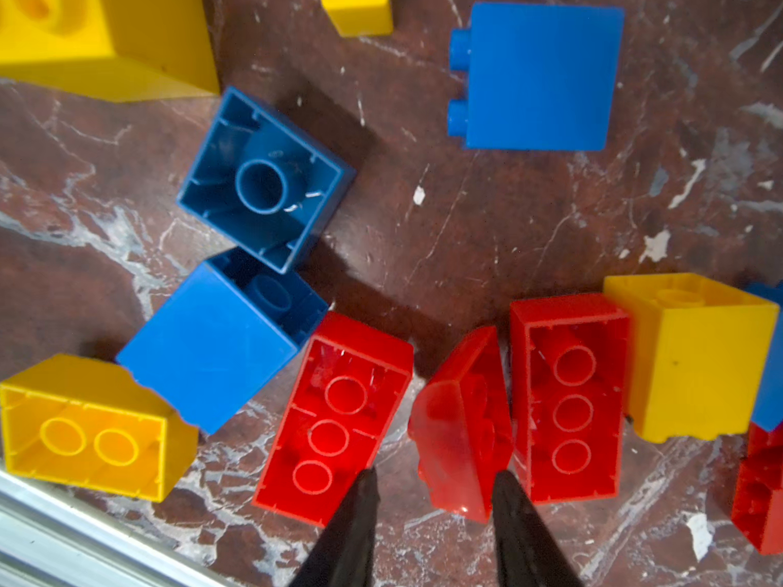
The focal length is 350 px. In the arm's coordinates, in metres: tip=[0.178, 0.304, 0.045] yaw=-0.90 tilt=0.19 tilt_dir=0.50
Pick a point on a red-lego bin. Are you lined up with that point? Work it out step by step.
Red-lego bin: pixel (355, 373)
Spot straight below the gripper: (434, 459)
Offset right in the picture ≈ -0.024 m
Offset up in the picture ≈ 0.021 m
Picture right, in the arm's axes = (cos(yaw), sin(yaw)) = (cos(-0.90), sin(-0.90)) = (0.622, -0.783)
Picture up, in the arm's axes = (-sin(yaw), cos(yaw)) = (0.783, 0.622)
Move = offset right × picture right + offset up × picture up = -0.024 × (0.622, -0.783) + 0.021 × (0.783, 0.622) = (0.002, 0.032) m
Target = tip + move = (0.178, 0.304) + (0.002, 0.032) = (0.180, 0.336) m
Length of the move = √(0.002² + 0.032²) = 0.032 m
Lined up (within 0.02 m)? 0.032 ≥ 0.02, so no
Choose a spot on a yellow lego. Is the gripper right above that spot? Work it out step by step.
Yellow lego: pixel (91, 431)
Spot straight below the gripper: (434, 459)
Offset right in the picture ≈ -0.108 m
Offset up in the picture ≈ 0.003 m
Picture right, in the arm's axes = (cos(yaw), sin(yaw)) = (cos(-0.90), sin(-0.90)) = (0.622, -0.783)
Picture up, in the arm's axes = (-sin(yaw), cos(yaw)) = (0.783, 0.622)
Move = offset right × picture right + offset up × picture up = -0.108 × (0.622, -0.783) + 0.003 × (0.783, 0.622) = (-0.065, 0.086) m
Target = tip + move = (0.178, 0.304) + (-0.065, 0.086) = (0.113, 0.390) m
Length of the move = √((-0.065)² + 0.086²) = 0.108 m
Lined up (within 0.02 m)? 0.108 ≥ 0.02, so no
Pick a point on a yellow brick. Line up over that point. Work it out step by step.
Yellow brick: pixel (355, 0)
Spot straight below the gripper: (434, 459)
Offset right in the picture ≈ -0.019 m
Offset up in the picture ≈ 0.112 m
Picture right, in the arm's axes = (cos(yaw), sin(yaw)) = (cos(-0.90), sin(-0.90)) = (0.622, -0.783)
Picture up, in the arm's axes = (-sin(yaw), cos(yaw)) = (0.783, 0.622)
Move = offset right × picture right + offset up × picture up = -0.019 × (0.622, -0.783) + 0.112 × (0.783, 0.622) = (0.076, 0.085) m
Target = tip + move = (0.178, 0.304) + (0.076, 0.085) = (0.254, 0.389) m
Length of the move = √(0.076² + 0.085²) = 0.114 m
Lined up to begin with (within 0.02 m)? 0.114 ≥ 0.02, so no
